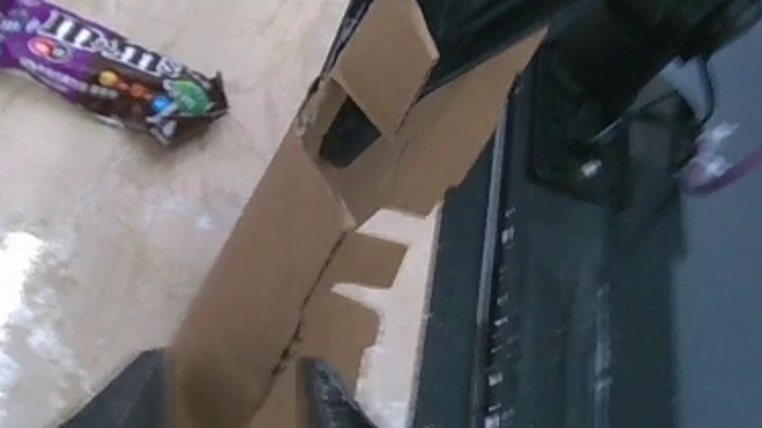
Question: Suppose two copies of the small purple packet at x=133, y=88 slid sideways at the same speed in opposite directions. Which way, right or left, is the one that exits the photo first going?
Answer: left

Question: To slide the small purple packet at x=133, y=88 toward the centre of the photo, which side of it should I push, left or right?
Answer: left

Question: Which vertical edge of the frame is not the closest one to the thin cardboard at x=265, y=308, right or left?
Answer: right

